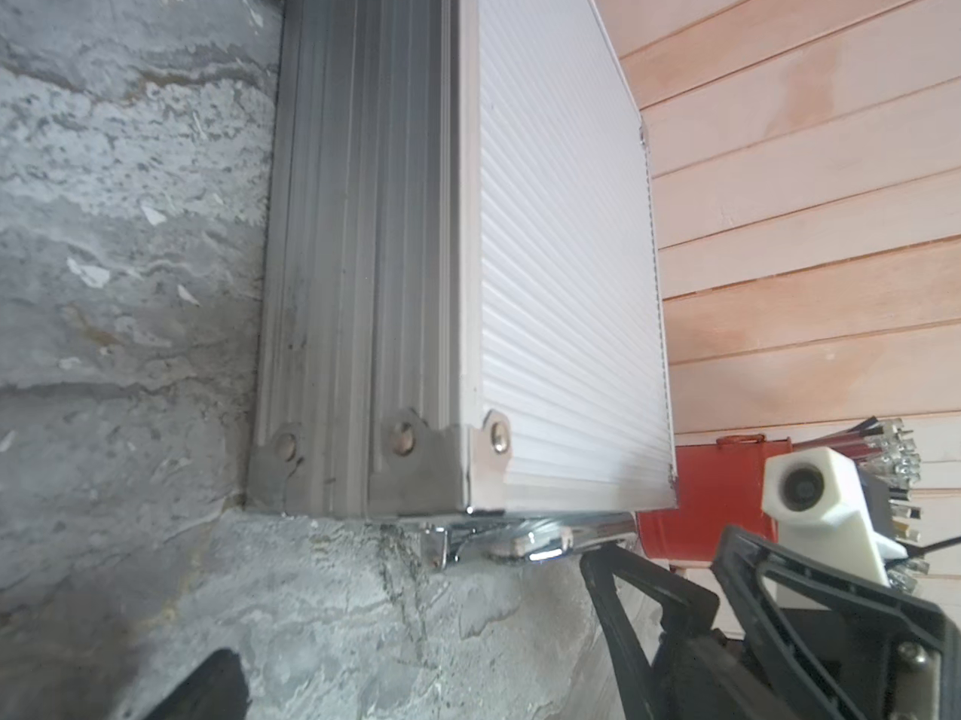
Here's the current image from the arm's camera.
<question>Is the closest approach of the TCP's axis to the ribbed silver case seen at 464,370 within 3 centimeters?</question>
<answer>No.</answer>
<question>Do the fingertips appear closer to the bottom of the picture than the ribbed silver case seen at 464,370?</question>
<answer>Yes.</answer>
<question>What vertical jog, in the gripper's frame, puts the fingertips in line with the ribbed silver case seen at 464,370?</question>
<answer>4.8 centimeters up.</answer>
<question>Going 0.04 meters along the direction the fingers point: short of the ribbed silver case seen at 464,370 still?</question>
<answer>No.</answer>
